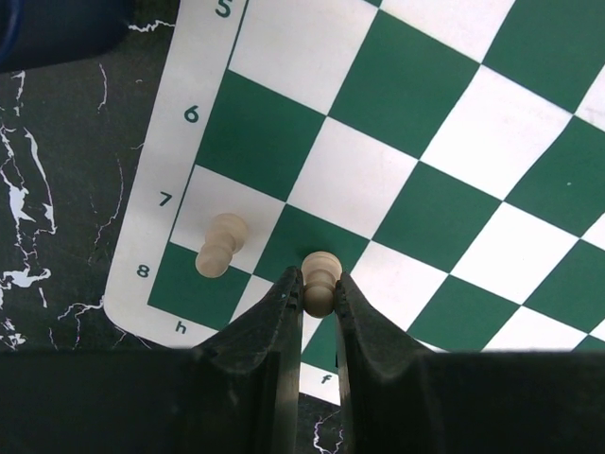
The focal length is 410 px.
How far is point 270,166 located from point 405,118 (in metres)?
0.05

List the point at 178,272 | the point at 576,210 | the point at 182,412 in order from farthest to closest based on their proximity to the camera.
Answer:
the point at 178,272, the point at 576,210, the point at 182,412

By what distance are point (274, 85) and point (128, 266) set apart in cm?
10.1

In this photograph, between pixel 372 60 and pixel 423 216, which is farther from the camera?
pixel 423 216

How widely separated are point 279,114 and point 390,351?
0.10 meters

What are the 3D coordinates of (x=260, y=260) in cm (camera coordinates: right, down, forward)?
(-1.7, 1.4, 17.2)

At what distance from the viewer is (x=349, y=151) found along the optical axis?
14.7cm

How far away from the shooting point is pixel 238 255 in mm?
172

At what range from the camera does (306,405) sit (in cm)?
21.3

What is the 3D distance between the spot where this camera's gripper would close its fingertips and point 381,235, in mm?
33

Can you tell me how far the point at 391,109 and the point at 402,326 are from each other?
0.317 ft

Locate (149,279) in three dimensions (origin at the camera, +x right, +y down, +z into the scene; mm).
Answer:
(-67, 23, 182)

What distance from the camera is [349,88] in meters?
0.14

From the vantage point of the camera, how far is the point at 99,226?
6.79 inches

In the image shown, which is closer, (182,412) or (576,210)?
(182,412)

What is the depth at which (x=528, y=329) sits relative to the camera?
0.18m

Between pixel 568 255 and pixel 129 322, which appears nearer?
pixel 568 255

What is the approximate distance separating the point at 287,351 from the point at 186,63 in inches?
4.05

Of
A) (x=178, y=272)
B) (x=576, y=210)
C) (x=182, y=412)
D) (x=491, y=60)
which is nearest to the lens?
(x=182, y=412)

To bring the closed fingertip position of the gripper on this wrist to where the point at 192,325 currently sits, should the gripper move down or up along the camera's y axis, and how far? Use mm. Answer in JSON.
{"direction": "down", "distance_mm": 27}

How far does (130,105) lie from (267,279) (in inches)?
3.35

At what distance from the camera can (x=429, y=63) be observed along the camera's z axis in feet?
0.43

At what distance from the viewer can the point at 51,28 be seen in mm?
101

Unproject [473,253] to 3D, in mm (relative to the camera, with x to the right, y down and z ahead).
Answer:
(69, 11, 162)

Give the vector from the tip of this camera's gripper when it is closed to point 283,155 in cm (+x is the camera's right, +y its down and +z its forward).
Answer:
(-1.3, -4.5, 0.1)

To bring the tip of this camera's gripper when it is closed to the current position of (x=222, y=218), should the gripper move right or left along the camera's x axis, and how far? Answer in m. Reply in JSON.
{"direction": "left", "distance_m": 0.037}

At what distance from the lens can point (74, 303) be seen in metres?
0.19
